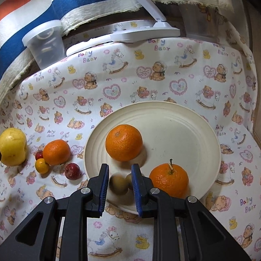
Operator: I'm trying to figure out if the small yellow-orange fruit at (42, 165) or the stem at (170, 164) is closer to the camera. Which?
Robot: the stem
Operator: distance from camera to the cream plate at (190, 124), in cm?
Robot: ~19.0 cm
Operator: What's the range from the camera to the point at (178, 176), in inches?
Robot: ~4.3 in
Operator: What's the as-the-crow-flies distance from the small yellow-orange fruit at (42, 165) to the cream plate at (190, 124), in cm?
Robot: ~25.8 cm
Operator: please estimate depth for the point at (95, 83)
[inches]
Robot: ~8.9 in
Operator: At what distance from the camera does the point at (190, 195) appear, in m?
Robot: ~0.111 m
